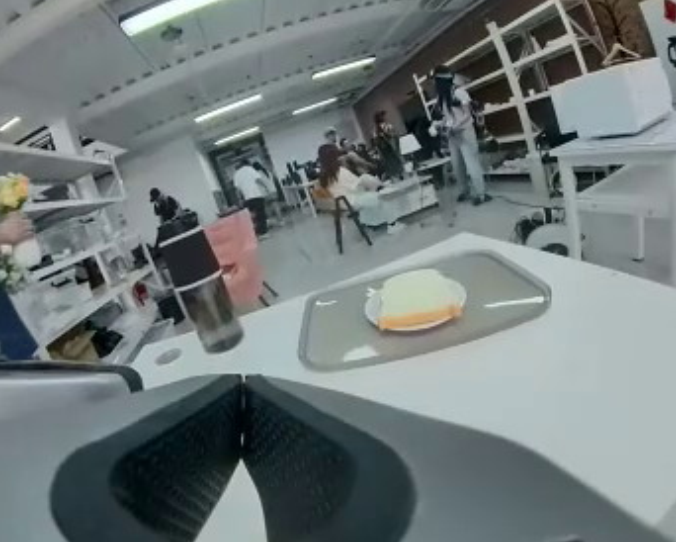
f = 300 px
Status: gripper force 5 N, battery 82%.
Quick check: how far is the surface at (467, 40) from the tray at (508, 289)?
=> 5.69m.
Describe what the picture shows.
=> A gripper points at a white table holding a bread-like item on a plate and tray beside a dark bottle-like container, with people, shelves and a pink chair in the large room behind.
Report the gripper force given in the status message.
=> The gripper force is 5 N.
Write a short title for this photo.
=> Gripper facing a table in a busy workspace
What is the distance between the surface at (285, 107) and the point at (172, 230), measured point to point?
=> 5.66m.
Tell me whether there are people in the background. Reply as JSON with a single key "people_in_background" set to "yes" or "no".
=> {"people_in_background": "yes"}
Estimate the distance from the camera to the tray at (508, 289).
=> 0.54m.
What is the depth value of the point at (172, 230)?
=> 0.46m.
